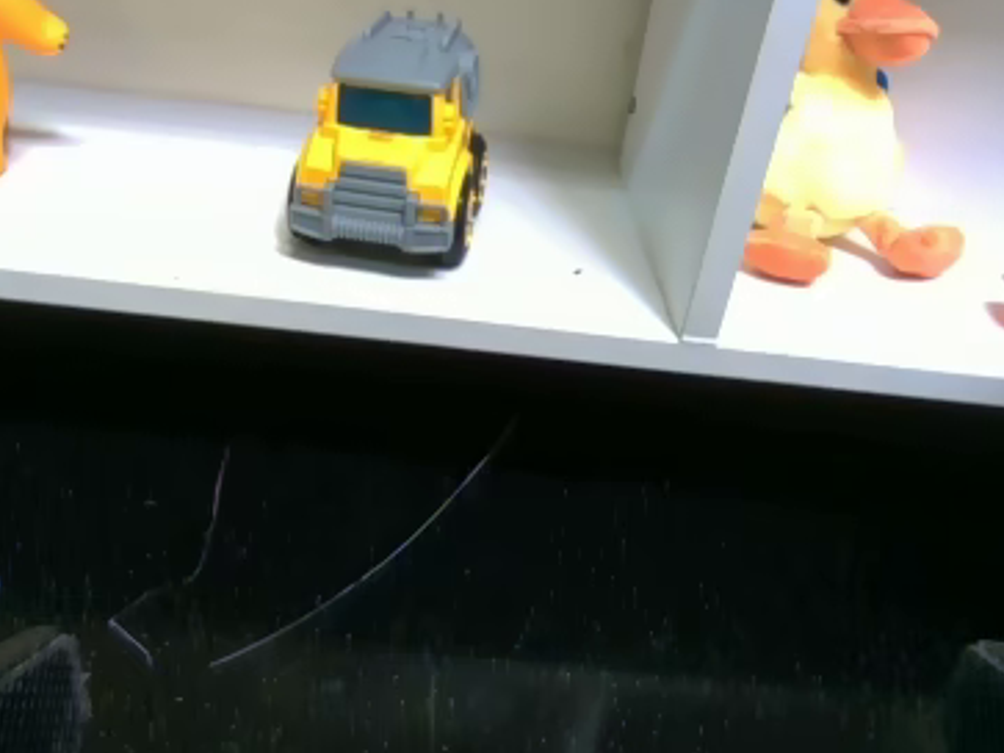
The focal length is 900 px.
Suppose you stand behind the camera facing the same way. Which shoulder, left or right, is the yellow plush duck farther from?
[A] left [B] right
[A] left
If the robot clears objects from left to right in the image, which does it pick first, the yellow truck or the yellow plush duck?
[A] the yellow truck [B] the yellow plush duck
[A] the yellow truck
